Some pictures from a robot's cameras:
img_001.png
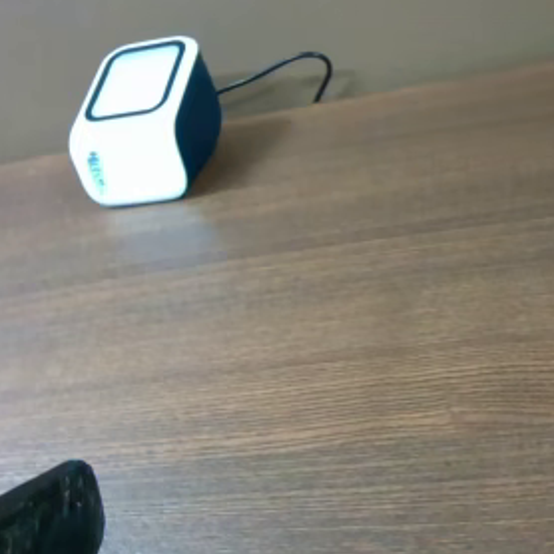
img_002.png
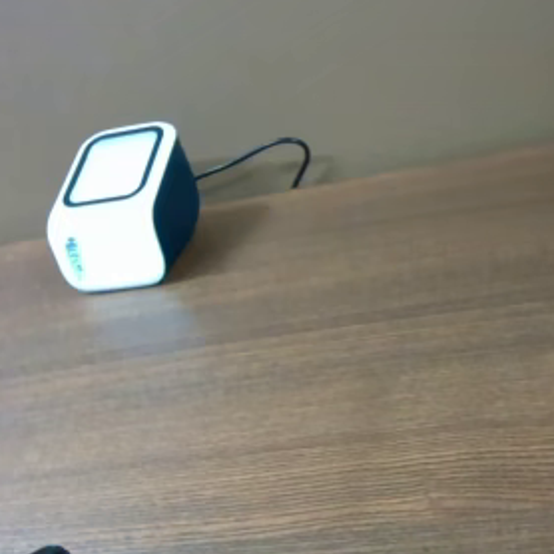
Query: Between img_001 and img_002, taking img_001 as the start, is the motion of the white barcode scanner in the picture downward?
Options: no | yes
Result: yes
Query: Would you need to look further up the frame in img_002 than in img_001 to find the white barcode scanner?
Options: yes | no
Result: no
